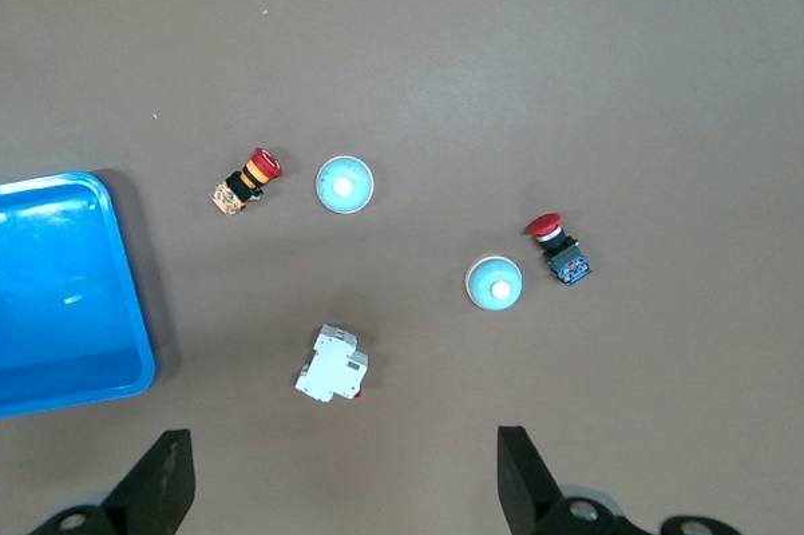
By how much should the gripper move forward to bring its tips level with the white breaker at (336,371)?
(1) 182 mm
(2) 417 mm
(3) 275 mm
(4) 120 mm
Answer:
2
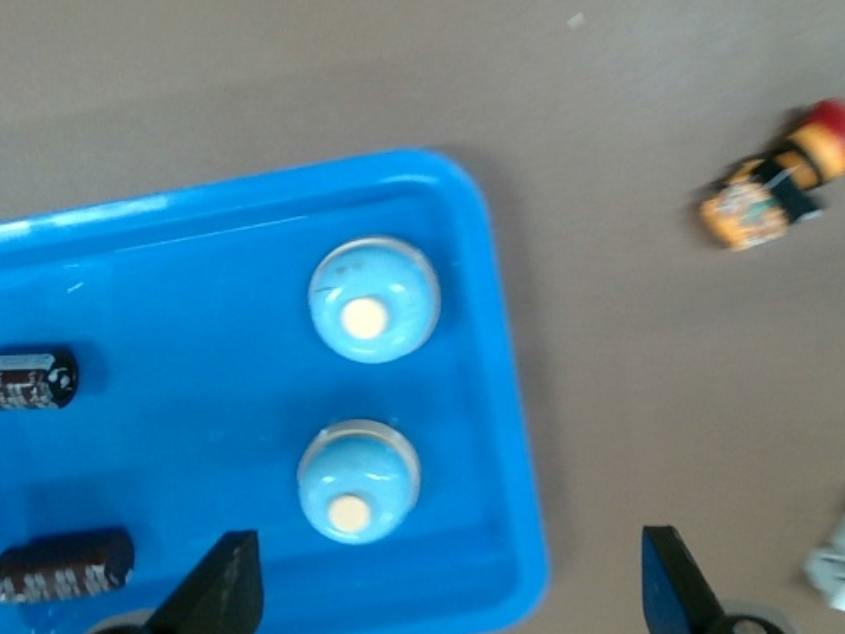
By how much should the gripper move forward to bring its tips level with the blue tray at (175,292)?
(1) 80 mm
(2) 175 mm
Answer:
2
